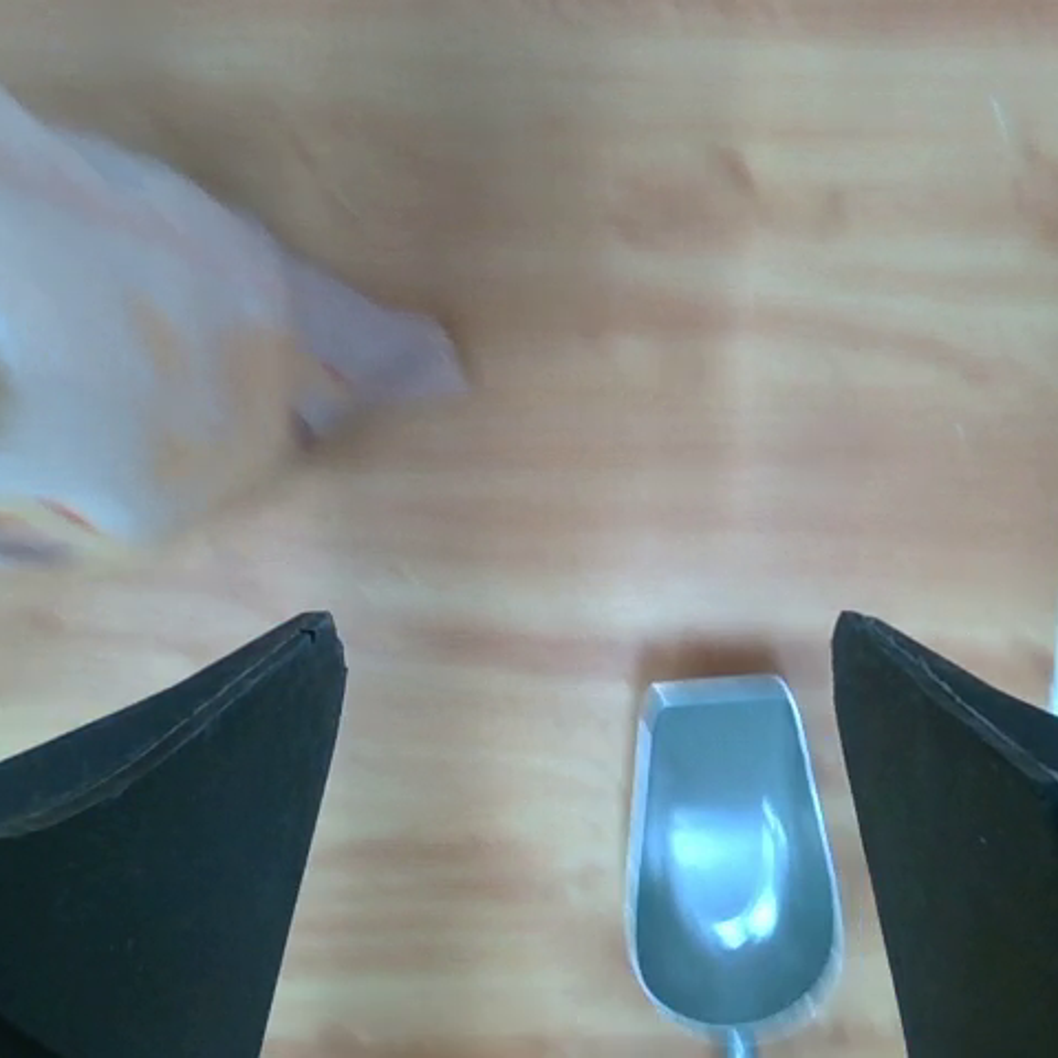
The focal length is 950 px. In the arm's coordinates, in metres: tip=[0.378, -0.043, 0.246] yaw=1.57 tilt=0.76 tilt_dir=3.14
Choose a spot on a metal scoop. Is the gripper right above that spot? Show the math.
Metal scoop: at (735, 904)
Going straight down, the gripper lands at: (573, 505)
Offset right in the picture ≈ 0.066 m
Offset up in the picture ≈ -0.168 m
Picture right, in the arm's axes = (cos(yaw), sin(yaw)) = (cos(1.57), sin(1.57)) = (0.001, 1.000)
Picture up, in the arm's axes = (-sin(yaw), cos(yaw)) = (-1.000, 0.001)
Move = offset right × picture right + offset up × picture up = 0.066 × (0.001, 1.000) + (-0.168) × (-1.000, 0.001) = (0.168, 0.066) m
Goal = tip + move = (0.378, -0.043) + (0.168, 0.066) = (0.546, 0.023) m
Length of the move = √(0.168² + 0.066²) = 0.180 m
Lined up (within 0.02 m)? 0.180 ≥ 0.02, so no
